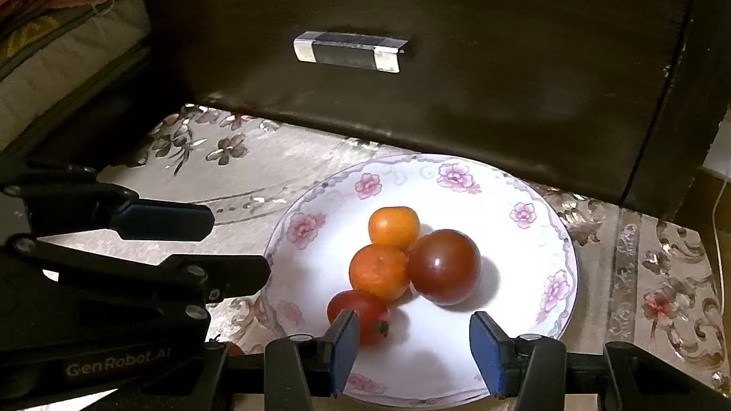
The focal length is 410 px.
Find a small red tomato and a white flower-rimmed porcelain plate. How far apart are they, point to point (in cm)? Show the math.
Small red tomato: pixel (373, 314), depth ≈ 20.2 cm
White flower-rimmed porcelain plate: pixel (425, 366), depth ≈ 20.4 cm
Difference across the image ≈ 3.9 cm
Depth difference = 20.4 - 20.2 = 0.2 cm
Distance = √(difference across the image² + depth difference²) = √(3.9² + 0.2²) = 3.9 cm
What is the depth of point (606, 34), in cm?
21.0
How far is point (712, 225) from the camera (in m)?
0.639
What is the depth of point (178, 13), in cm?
32.3
